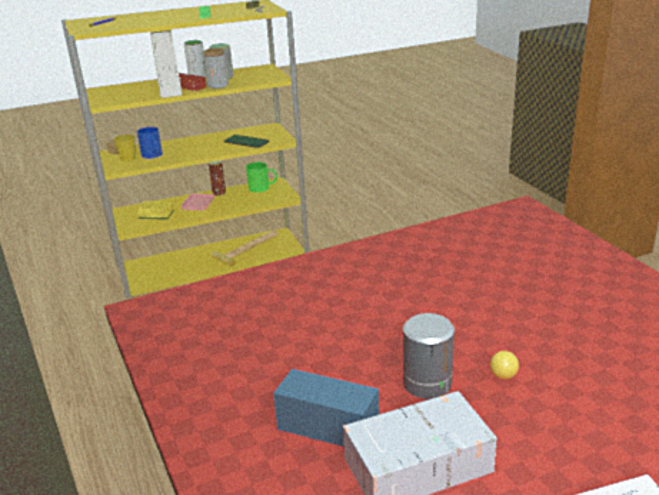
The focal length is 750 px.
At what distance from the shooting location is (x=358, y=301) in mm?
1358

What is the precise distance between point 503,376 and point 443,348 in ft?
0.418

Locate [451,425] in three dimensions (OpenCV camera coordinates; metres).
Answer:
(0.158, 0.232, 0.967)

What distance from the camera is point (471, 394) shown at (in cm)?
111.4

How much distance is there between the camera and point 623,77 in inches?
94.39

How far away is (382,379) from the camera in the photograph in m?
1.156

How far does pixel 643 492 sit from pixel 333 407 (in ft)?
1.318

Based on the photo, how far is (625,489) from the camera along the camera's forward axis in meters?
0.885

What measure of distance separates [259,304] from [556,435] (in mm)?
581

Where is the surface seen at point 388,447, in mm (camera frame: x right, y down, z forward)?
(74, 252, 939)

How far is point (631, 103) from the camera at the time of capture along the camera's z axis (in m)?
2.459

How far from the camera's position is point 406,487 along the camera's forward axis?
36.36 inches

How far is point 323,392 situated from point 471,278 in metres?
0.487

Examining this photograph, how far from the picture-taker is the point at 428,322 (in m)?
1.093

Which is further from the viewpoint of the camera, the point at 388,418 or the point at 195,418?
the point at 195,418

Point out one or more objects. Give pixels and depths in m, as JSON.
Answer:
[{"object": "box", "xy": [418, 449], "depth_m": 0.931}, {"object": "can", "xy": [428, 355], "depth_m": 1.065}, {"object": "ball", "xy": [503, 365], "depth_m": 1.116}]
